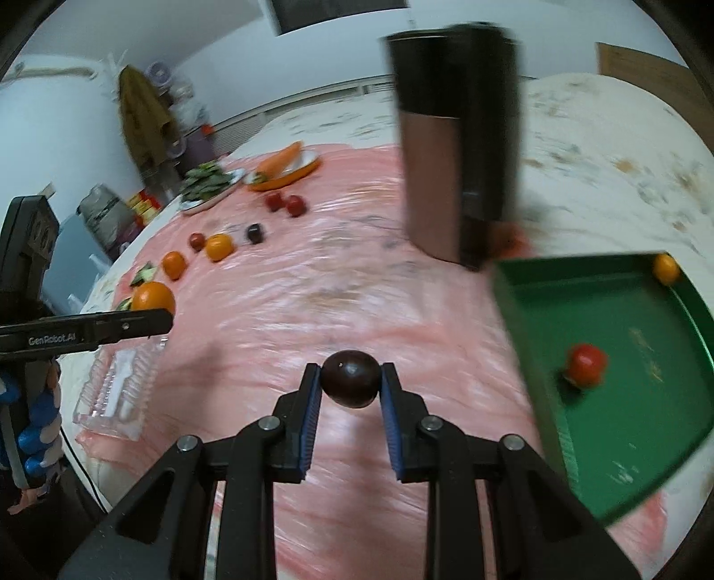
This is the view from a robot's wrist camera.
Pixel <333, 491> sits 0.138 m from the camera.
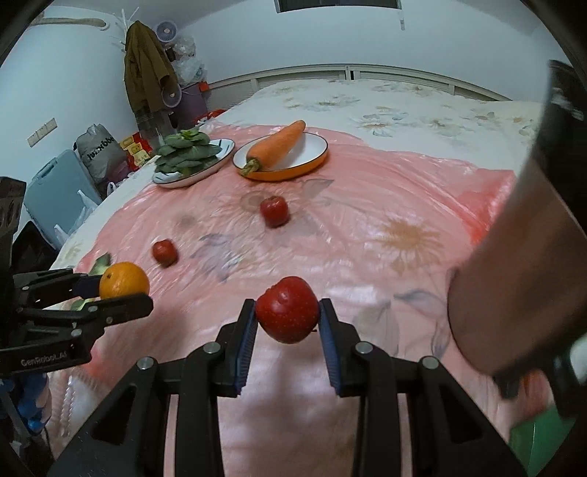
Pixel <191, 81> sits 1.492 m from the camera.
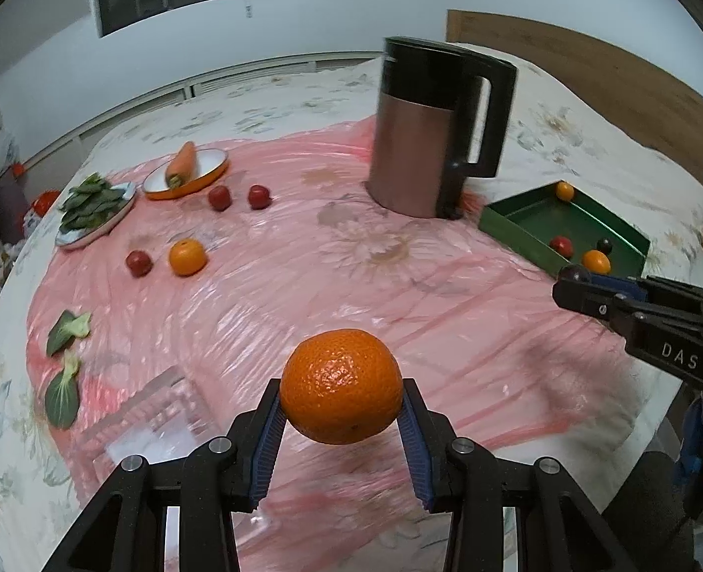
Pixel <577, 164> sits 0.582 m from the camera.
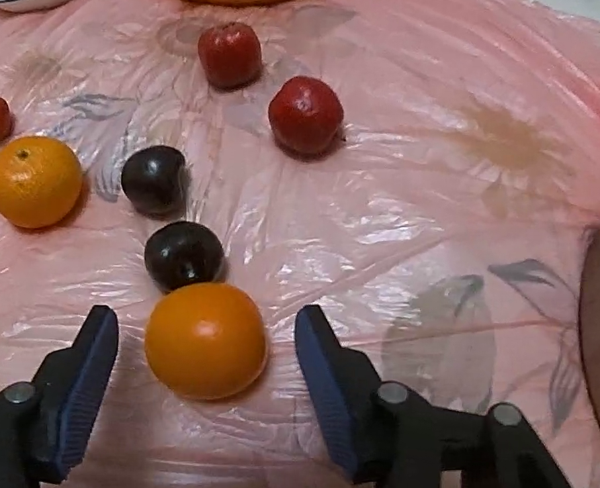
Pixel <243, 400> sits 0.121 m from the camera.
